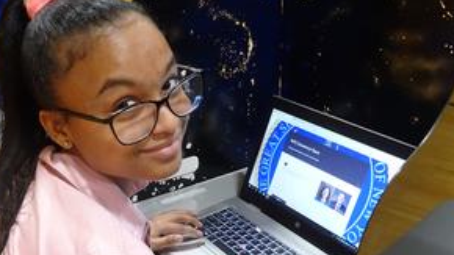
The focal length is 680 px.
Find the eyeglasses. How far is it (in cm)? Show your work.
Pixel: (149, 110)
Endpoints: (49, 108), (202, 88)
Span in pixels = √((202 - 49)² + (108 - 88)²) = 154 px
Physical span ≈ 18.6 cm
Distance = focal length · physical span / span in pixels = 680 · 18.6 / 154 = 82.1 cm
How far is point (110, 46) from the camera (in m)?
0.787
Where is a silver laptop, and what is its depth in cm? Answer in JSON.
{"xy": [295, 216], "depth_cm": 106.9}
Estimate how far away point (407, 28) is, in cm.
99.0
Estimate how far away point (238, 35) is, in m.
1.178
